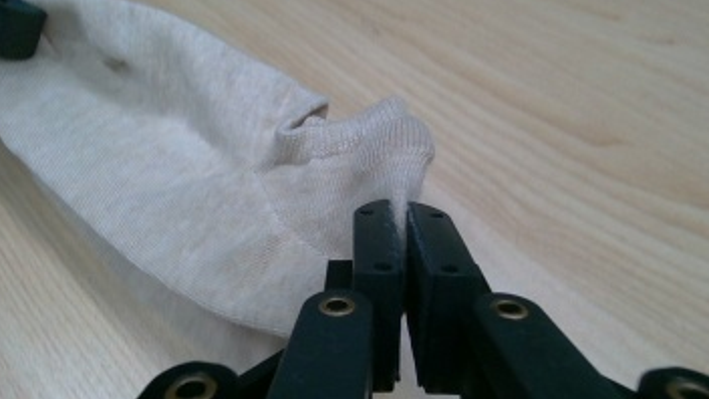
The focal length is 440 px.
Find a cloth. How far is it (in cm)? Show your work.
Position in the image: (180, 146)
Edges: (140, 285), (229, 47)
Apparent size = √((229 - 140)² + (285 - 47)²) = 254 px
Actual size ≈ 8.9 cm
Distance from the camera = focal length × actual size / apparent size = 440 × 8.9 / 254 = 15.4 cm
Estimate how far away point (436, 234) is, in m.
0.091
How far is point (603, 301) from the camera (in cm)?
15.5
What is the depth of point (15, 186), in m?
0.176
